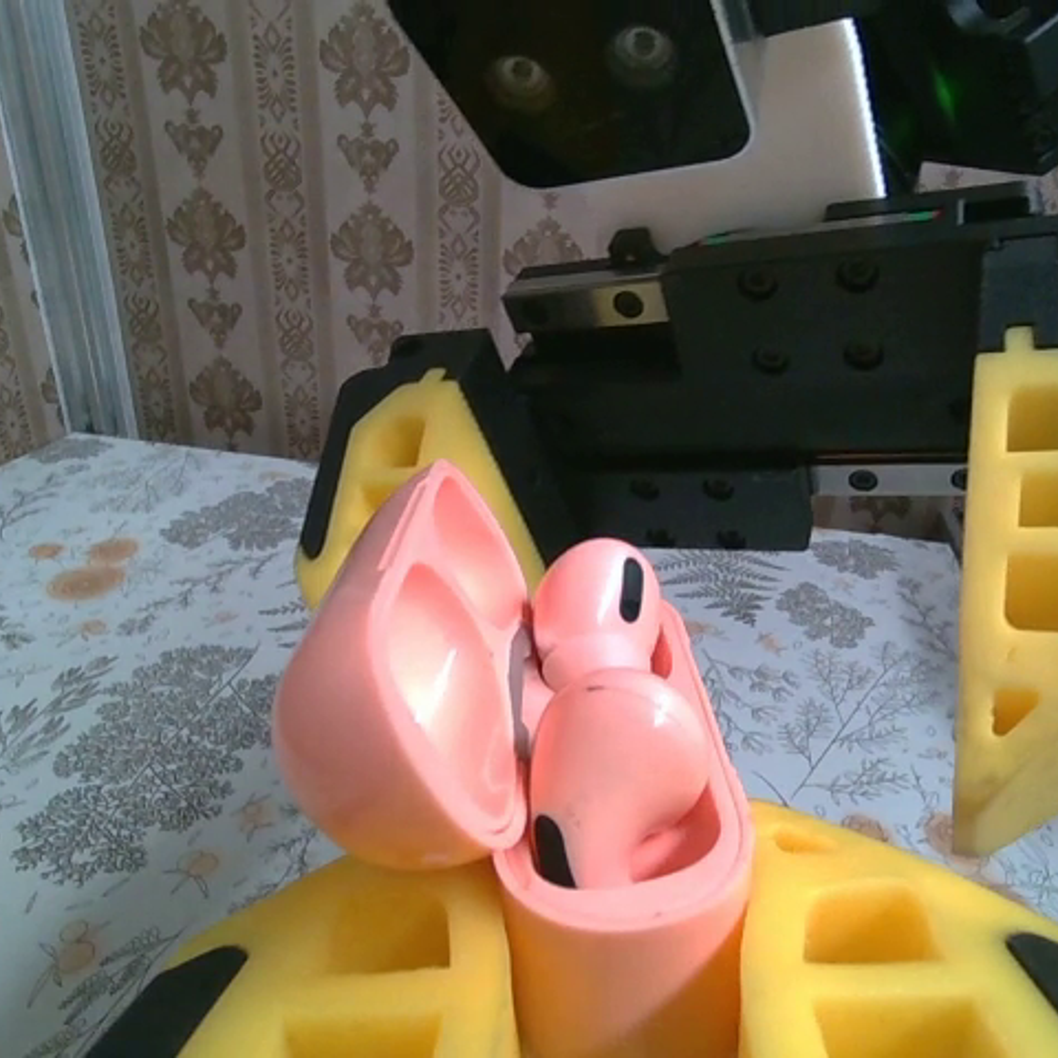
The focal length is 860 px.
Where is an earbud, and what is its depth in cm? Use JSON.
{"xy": [618, 770], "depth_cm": 6.7}
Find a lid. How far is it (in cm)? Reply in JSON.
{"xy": [397, 710], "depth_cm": 5.6}
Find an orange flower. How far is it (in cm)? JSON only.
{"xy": [89, 583], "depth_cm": 49.8}
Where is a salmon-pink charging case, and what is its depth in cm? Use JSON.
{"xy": [413, 783], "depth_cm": 5.6}
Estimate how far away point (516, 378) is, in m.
0.177
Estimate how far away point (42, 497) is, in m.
0.596
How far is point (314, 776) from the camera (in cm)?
5.9
